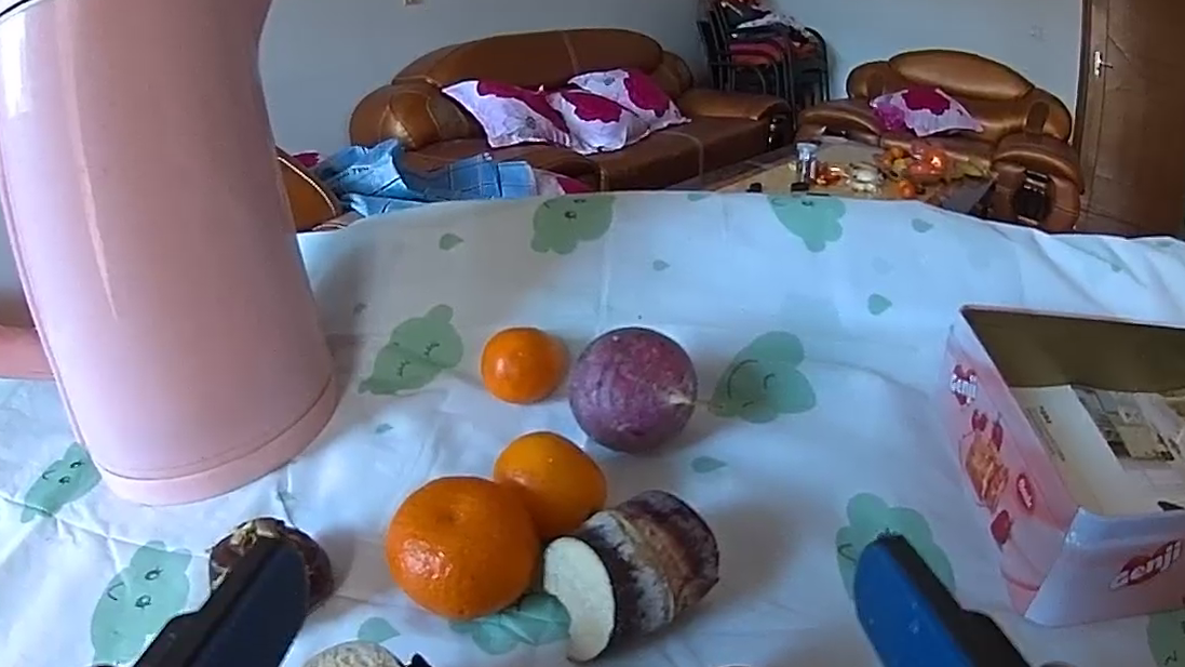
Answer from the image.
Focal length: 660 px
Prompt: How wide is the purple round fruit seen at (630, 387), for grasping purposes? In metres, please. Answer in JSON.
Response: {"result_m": 0.050}

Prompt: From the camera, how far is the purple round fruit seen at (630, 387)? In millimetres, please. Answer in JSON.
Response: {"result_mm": 250}

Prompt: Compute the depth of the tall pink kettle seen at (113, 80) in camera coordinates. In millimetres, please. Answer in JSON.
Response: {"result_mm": 185}

